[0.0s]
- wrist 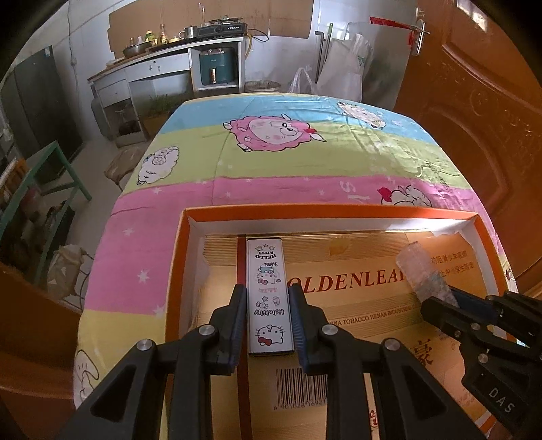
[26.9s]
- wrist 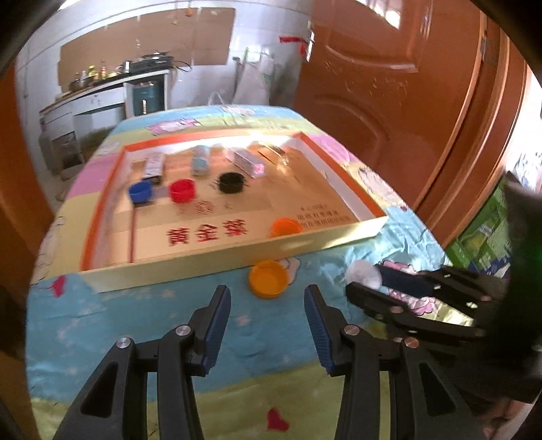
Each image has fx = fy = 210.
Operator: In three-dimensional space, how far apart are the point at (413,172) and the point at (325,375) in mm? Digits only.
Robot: 601
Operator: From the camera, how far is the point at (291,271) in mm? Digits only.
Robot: 178
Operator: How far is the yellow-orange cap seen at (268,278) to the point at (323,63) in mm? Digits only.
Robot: 975
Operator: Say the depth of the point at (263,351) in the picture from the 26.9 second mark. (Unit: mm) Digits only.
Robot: 131
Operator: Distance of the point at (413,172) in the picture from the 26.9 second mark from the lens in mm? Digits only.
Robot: 483
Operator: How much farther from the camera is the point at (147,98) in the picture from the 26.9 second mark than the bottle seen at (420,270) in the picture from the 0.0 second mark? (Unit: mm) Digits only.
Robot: 1020
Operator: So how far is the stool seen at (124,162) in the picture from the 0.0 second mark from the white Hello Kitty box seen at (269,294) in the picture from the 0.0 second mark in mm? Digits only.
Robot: 1094
